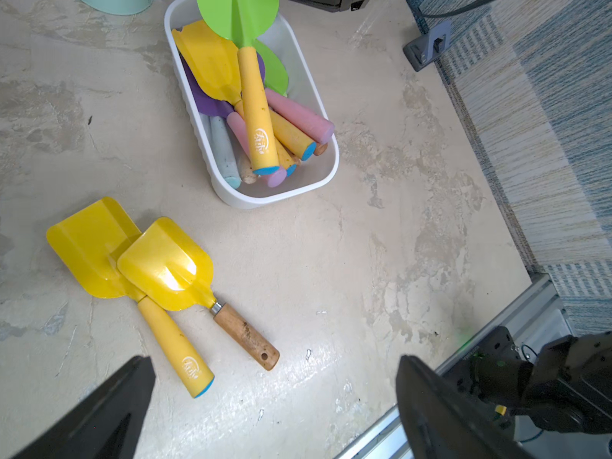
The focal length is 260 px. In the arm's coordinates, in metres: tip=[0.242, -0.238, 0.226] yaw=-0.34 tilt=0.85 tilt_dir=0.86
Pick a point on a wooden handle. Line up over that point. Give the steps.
Wooden handle: at (231, 321)
Spot straight below the gripper: (203, 330)
Gap right in the image ≈ 0.024 m
Gap up in the image ≈ 0.010 m
Image right, in the arm's axes = (cos(yaw), sin(yaw)) = (cos(-0.34), sin(-0.34)) = (0.943, -0.333)
Image up, in the arm's axes = (-sin(yaw), cos(yaw)) = (0.333, 0.943)
Move = gap right × image right + gap up × image up = 0.024 × (0.943, -0.333) + 0.010 × (0.333, 0.943) = (0.026, 0.001) m
Target = tip + move = (0.242, -0.238) + (0.026, 0.001) = (0.268, -0.237) m
Distance to move = √(0.026² + 0.001²) = 0.026 m
Lined up before moving (within 0.02 m)? 0.026 ≥ 0.02, so no
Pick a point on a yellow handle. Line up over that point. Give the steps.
Yellow handle: at (195, 373)
Spot straight below the gripper: (203, 330)
Gap right in the image ≈ -0.008 m
Gap up in the image ≈ -0.034 m
Image right, in the arm's axes = (cos(yaw), sin(yaw)) = (cos(-0.34), sin(-0.34)) = (0.943, -0.333)
Image up, in the arm's axes = (-sin(yaw), cos(yaw)) = (0.333, 0.943)
Move = gap right × image right + gap up × image up = -0.008 × (0.943, -0.333) + (-0.034) × (0.333, 0.943) = (-0.019, -0.029) m
Target = tip + move = (0.242, -0.238) + (-0.019, -0.029) = (0.223, -0.267) m
Distance to move = √((-0.019)² + (-0.029)²) = 0.035 m
Lined up before moving (within 0.02 m)? 0.035 ≥ 0.02, so no
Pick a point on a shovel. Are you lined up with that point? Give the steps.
Shovel: at (88, 240)
Spot straight below the gripper: (203, 330)
Gap right in the image ≈ -0.115 m
Gap up in the image ≈ 0.078 m
Image right, in the arm's axes = (cos(yaw), sin(yaw)) = (cos(-0.34), sin(-0.34)) = (0.943, -0.333)
Image up, in the arm's axes = (-sin(yaw), cos(yaw)) = (0.333, 0.943)
Move = gap right × image right + gap up × image up = -0.115 × (0.943, -0.333) + 0.078 × (0.333, 0.943) = (-0.082, 0.112) m
Target = tip + move = (0.242, -0.238) + (-0.082, 0.112) = (0.160, -0.126) m
Distance to move = √((-0.082)² + 0.112²) = 0.139 m
Lined up (within 0.02 m)? 0.139 ≥ 0.02, so no
